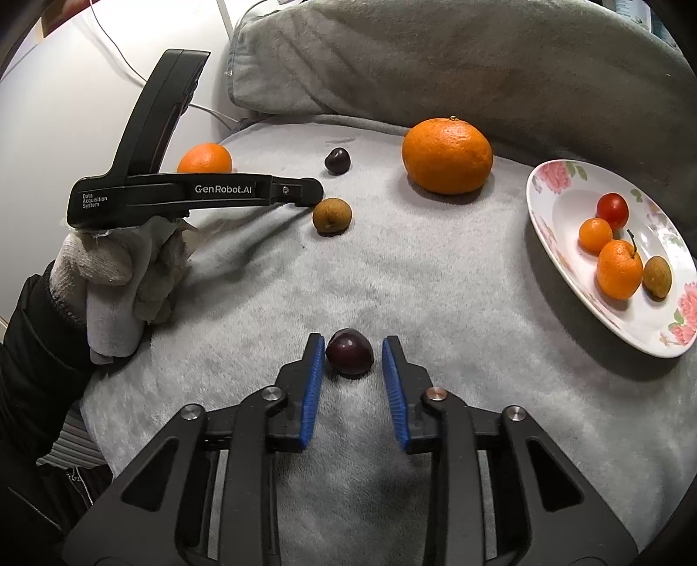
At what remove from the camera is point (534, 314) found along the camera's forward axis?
12.3cm

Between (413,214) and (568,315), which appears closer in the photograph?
(568,315)

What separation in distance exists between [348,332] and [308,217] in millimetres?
116

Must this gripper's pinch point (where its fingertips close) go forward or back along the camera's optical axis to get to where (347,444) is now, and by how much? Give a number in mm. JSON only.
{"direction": "back", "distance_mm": 28}

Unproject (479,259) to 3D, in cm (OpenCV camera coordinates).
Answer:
(8.1, -1.0, 15.4)

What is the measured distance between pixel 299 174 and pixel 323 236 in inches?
4.05

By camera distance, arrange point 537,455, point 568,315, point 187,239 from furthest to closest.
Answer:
1. point 187,239
2. point 568,315
3. point 537,455

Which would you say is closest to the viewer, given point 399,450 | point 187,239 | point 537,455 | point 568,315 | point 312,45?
point 537,455

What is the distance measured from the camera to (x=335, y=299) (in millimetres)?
155

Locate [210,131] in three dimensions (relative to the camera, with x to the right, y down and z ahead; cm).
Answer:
(-24.6, -25.3, 37.8)

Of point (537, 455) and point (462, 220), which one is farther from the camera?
point (462, 220)

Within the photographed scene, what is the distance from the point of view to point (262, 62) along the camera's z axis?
30.4 cm

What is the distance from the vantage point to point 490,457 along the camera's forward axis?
0.203 ft

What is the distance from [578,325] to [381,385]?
11.9 centimetres

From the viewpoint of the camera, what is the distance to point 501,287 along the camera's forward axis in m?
0.139

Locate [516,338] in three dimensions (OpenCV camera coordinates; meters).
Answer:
(0.087, 0.033, 0.118)

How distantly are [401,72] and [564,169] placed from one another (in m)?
0.183

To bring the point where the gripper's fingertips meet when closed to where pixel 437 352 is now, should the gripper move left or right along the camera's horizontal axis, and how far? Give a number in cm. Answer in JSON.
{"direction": "right", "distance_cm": 4.2}

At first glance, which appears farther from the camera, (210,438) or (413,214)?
(413,214)

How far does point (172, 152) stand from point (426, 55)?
39.7cm

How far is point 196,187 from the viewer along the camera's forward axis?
0.369 ft

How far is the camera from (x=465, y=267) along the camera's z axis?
0.152 metres

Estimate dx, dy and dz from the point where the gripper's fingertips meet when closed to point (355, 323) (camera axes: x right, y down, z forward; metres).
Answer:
(0.002, -0.010, 0.014)

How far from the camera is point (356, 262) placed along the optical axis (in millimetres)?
170

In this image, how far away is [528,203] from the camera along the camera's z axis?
0.435ft

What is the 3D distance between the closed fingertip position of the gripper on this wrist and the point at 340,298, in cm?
3.5

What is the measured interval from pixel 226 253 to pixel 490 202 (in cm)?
21.3
